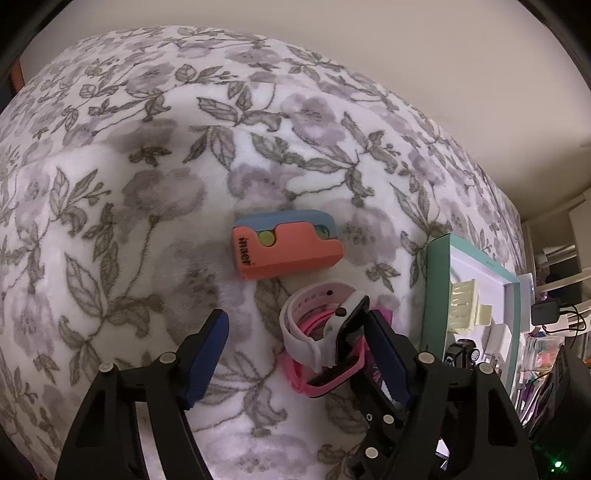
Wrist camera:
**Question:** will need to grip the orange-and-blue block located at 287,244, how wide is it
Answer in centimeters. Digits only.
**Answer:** 4.1

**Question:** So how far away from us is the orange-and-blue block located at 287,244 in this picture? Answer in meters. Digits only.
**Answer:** 0.138

